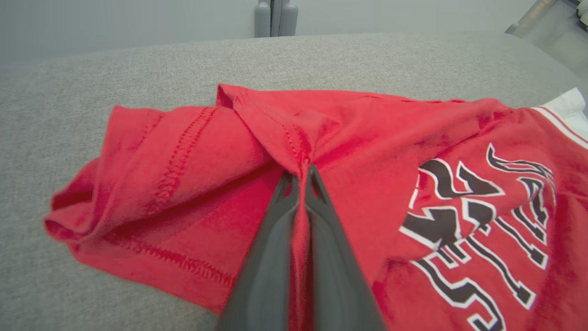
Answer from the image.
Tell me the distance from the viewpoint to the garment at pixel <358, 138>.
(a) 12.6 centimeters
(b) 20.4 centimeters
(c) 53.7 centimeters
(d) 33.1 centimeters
(a)

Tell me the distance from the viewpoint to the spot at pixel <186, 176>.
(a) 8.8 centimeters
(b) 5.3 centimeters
(a)

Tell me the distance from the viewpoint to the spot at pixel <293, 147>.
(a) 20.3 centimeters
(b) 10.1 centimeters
(b)

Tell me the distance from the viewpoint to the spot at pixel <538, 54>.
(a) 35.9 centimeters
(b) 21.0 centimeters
(a)

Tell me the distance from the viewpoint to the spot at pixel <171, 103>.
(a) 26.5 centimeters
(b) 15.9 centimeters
(b)

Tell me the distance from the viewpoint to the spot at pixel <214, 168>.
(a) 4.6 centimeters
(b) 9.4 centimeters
(b)

